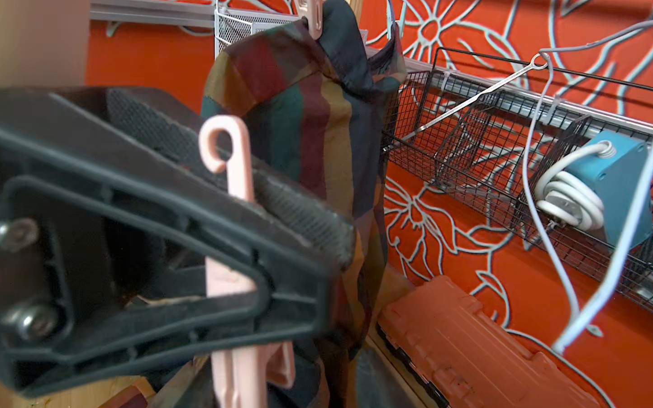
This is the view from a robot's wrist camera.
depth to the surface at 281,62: 27 cm
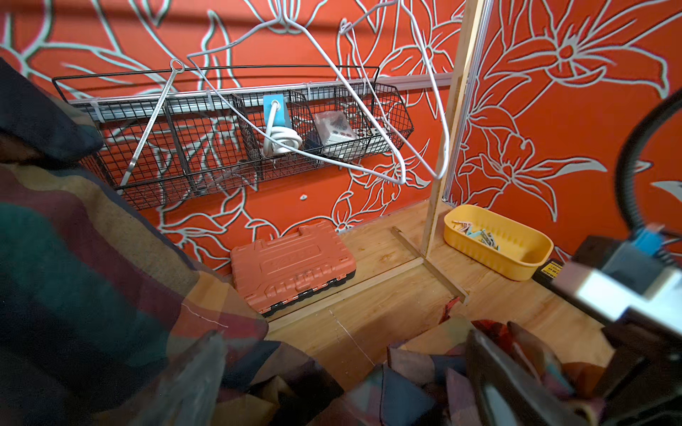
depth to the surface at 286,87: 49 cm
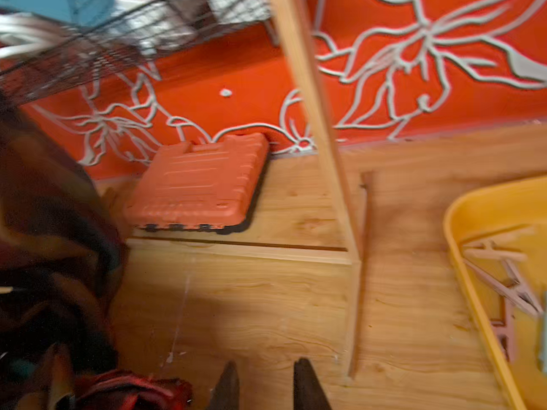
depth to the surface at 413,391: 29 cm
